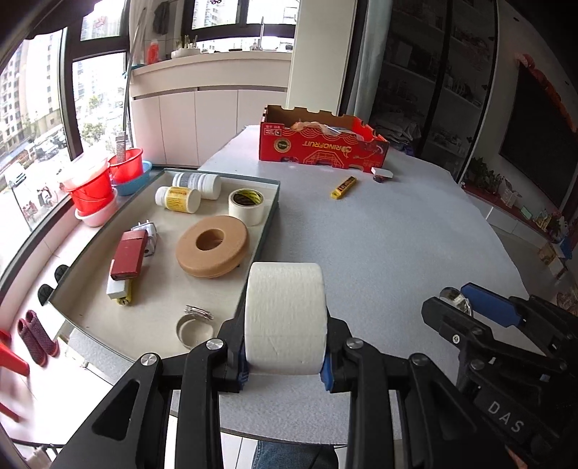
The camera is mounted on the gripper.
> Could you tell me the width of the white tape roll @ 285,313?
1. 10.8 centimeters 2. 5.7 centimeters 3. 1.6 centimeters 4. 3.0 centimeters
4.
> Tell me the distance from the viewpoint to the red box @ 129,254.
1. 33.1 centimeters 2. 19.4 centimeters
2.
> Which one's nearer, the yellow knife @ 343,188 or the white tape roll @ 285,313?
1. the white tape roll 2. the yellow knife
1.
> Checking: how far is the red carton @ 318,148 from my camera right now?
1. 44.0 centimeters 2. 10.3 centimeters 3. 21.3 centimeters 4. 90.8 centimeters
1.
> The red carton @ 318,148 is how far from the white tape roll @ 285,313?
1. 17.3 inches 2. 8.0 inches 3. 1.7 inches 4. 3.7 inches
1.
